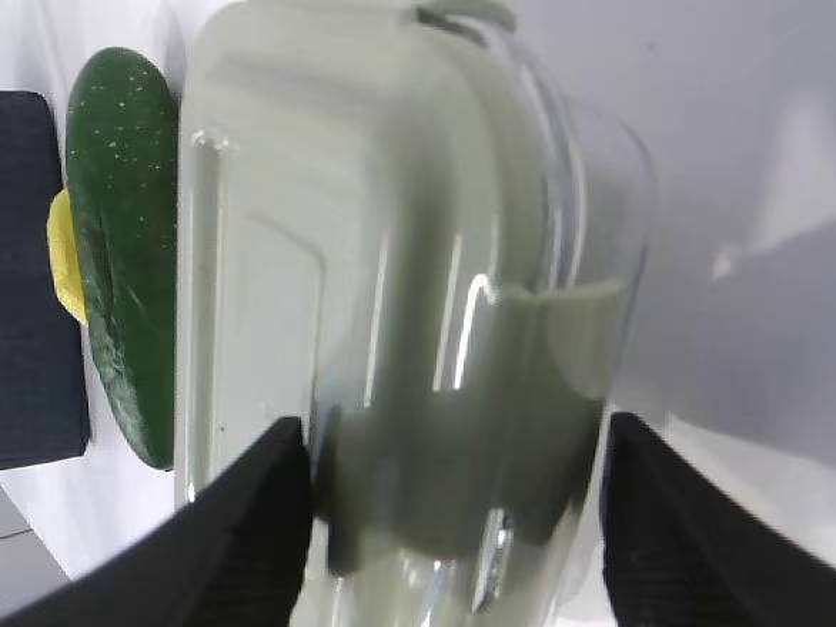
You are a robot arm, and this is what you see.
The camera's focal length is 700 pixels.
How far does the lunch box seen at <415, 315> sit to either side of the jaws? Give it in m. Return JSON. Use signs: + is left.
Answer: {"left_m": 0.005}
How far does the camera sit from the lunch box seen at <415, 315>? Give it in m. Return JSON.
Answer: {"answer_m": 0.095}
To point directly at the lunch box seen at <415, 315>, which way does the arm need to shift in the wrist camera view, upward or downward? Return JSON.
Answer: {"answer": "up"}
